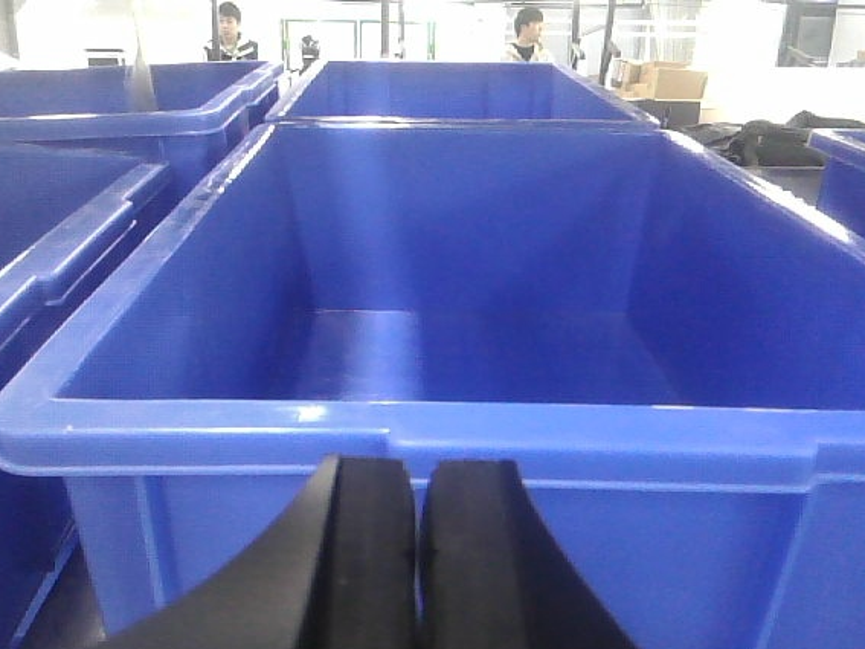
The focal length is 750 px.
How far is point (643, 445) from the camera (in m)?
0.214
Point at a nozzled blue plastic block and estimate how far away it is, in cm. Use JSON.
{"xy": [206, 121], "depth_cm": 54.1}
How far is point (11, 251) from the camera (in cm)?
55.0
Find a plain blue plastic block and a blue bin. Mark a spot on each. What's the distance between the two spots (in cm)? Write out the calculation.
Plain blue plastic block: at (412, 90), depth ≈ 105.3 cm
Blue bin: at (653, 329), depth ≈ 61.8 cm
Offset in the image plane ≈ 38.5 cm
Depth offset = 105.3 - 61.8 = 43.5 cm
Straight-line distance = √(offset in the image plane² + depth offset²) = √(38.5² + 43.5²) = 58.1 cm
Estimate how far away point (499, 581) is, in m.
0.085
